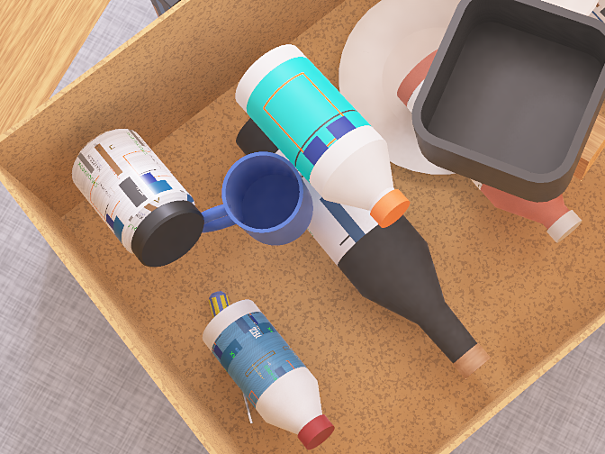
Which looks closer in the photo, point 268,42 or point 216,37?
point 216,37

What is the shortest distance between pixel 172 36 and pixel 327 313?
0.975 feet

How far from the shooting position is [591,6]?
39.36 inches

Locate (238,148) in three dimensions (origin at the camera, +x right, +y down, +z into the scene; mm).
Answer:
(-62, -76, 1073)

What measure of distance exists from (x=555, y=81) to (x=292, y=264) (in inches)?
11.65

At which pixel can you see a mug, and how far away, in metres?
[263, 200], 0.983 metres

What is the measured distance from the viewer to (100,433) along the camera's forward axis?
3.355 ft

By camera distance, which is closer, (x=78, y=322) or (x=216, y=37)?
(x=216, y=37)

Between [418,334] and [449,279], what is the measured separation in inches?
2.36

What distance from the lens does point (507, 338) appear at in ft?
3.34

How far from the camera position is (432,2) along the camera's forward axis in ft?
3.56

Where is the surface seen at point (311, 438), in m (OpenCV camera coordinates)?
(0.007, 0.176, 0.923)

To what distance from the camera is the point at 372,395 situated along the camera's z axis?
39.90 inches

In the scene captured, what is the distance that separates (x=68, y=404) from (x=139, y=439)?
2.92 inches

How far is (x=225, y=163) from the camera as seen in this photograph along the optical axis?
3.511 ft

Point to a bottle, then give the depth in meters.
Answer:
(320, 133), 0.855 meters

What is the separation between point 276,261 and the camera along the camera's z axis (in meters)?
1.05

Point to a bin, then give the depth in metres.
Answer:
(515, 95), 0.944 metres

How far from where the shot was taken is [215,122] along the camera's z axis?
1.08 meters
